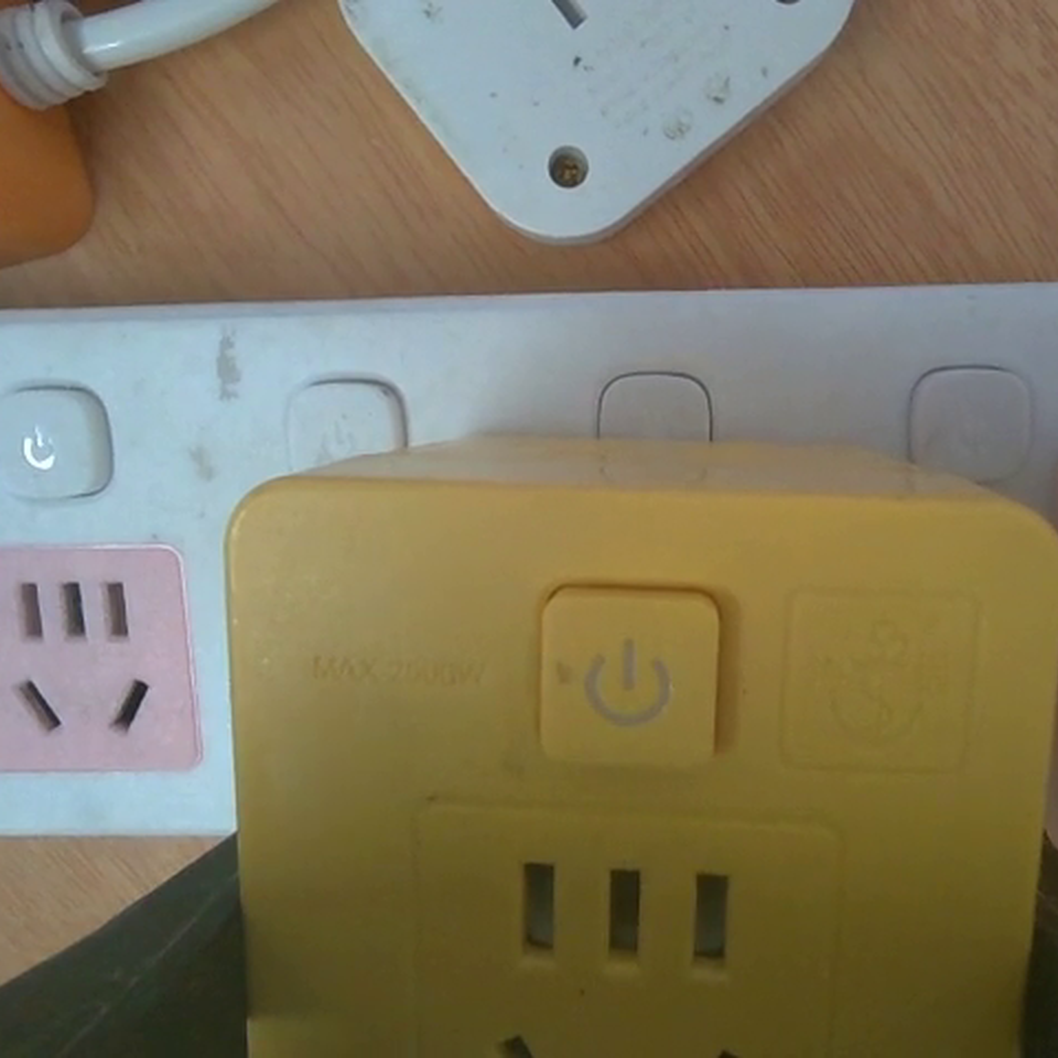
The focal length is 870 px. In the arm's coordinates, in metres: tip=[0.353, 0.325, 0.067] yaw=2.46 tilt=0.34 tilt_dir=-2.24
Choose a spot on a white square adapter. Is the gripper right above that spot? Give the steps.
White square adapter: pixel (571, 109)
Going straight down, the gripper lands at: (636, 829)
Gap right in the image ≈ -0.010 m
Gap up in the image ≈ 0.088 m
Image right, in the arm's axes = (cos(yaw), sin(yaw)) = (cos(2.46), sin(2.46)) = (-0.777, 0.630)
Image up, in the arm's axes = (-sin(yaw), cos(yaw)) = (-0.630, -0.777)
Move = gap right × image right + gap up × image up = -0.010 × (-0.777, 0.630) + 0.088 × (-0.630, -0.777) = (-0.048, -0.075) m
Target = tip + move = (0.353, 0.325) + (-0.048, -0.075) = (0.305, 0.250) m
Distance to move = √((-0.048)² + (-0.075)²) = 0.089 m
Lined up (within 0.02 m)? 0.089 ≥ 0.02, so no
